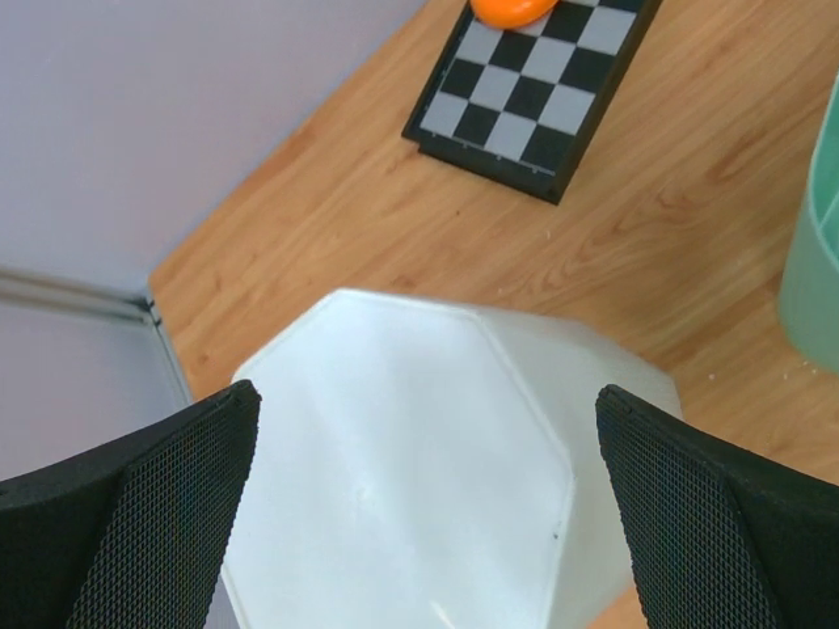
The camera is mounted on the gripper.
[INFO] axial distance tip to the container at (473, 416): 1.5 centimetres
[INFO] fingertip distance (the chessboard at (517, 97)): 40.3 centimetres
[INFO] sideways alignment to the container at (473, 416): right by 1.6 centimetres
